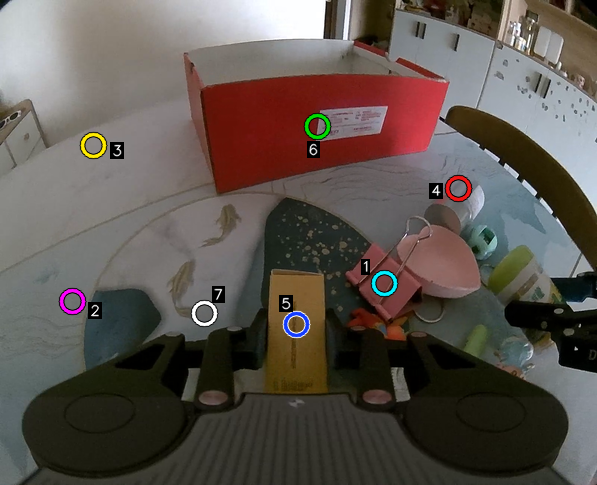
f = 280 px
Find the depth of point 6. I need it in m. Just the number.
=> 0.232
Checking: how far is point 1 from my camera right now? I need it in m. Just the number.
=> 0.170
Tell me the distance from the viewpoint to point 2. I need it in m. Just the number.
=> 0.171
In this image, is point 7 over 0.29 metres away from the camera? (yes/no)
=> No.
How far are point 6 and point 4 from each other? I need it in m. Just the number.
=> 0.139
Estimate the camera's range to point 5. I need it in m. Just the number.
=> 0.125
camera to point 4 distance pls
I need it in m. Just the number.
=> 0.218
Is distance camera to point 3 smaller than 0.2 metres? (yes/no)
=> No.
